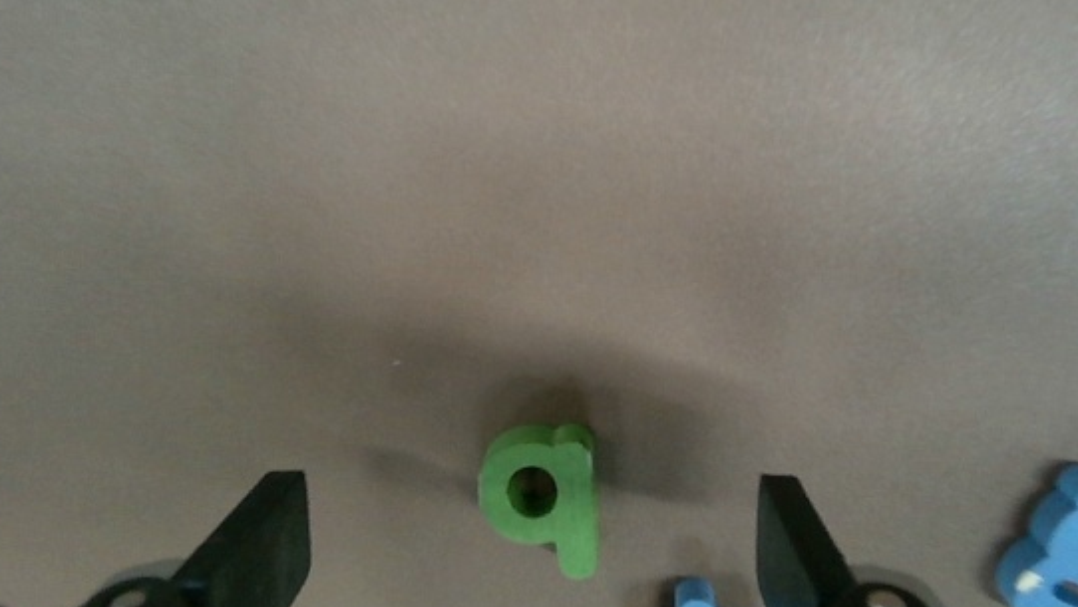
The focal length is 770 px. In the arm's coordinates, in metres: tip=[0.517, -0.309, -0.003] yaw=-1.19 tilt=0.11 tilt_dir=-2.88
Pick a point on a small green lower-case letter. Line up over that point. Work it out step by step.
Small green lower-case letter: at (538, 486)
Where the gripper would land: (532, 519)
Error right in the picture ≈ 0.001 m
Error up in the picture ≈ 0.006 m
Picture right, in the arm's axes = (cos(yaw), sin(yaw)) = (cos(-1.19), sin(-1.19)) = (0.372, -0.928)
Picture up, in the arm's axes = (-sin(yaw), cos(yaw)) = (0.928, 0.372)
Move = error right × picture right + error up × picture up = 0.001 × (0.372, -0.928) + 0.006 × (0.928, 0.372) = (0.006, 0.001) m
Goal = tip + move = (0.517, -0.309) + (0.006, 0.001) = (0.523, -0.308) m
Length of the move = √(0.006² + 0.001²) = 0.006 m
Lined up already (within 0.02 m)? 0.006 < 0.02, so yes
